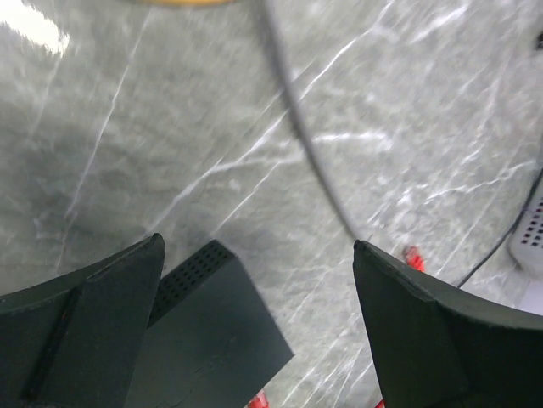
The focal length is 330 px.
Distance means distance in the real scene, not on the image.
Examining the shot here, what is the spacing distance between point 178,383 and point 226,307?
0.154ft

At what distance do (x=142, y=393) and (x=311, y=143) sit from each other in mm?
170

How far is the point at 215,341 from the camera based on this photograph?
0.587 feet

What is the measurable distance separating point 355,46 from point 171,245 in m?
0.17

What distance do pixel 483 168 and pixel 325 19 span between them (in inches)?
11.64

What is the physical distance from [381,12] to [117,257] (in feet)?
0.73

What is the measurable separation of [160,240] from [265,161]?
81 mm

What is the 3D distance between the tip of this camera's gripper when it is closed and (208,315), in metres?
0.05

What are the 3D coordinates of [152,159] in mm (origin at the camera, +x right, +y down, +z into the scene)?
(-56, -22, 158)

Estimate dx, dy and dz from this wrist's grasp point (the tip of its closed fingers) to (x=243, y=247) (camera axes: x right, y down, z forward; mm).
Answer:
(-11, 8, 56)

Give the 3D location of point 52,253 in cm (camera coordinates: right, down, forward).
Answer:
(-9.5, 2.1, 14.3)

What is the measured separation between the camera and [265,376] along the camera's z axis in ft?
0.70

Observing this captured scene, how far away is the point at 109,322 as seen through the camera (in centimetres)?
10.0

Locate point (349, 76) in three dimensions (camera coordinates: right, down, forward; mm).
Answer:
(52, -86, 219)

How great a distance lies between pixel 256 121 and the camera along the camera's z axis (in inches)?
7.35

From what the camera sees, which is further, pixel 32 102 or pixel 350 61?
pixel 350 61

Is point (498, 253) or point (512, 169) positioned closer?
point (512, 169)

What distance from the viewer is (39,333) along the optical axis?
7.0cm

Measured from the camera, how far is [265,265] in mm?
220

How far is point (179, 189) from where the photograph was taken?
0.558 feet

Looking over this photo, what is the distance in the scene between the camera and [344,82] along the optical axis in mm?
219

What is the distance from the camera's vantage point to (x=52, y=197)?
138 millimetres

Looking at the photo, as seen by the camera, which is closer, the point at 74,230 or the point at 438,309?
the point at 438,309

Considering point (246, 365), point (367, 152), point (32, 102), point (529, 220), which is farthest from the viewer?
point (529, 220)

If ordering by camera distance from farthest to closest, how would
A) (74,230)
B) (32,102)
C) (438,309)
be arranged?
(74,230) → (32,102) → (438,309)

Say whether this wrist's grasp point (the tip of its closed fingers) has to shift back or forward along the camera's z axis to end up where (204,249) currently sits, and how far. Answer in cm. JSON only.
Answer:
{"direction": "forward", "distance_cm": 3.5}

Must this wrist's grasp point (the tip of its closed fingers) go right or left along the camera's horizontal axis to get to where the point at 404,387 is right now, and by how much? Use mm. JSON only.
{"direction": "right", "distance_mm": 43}
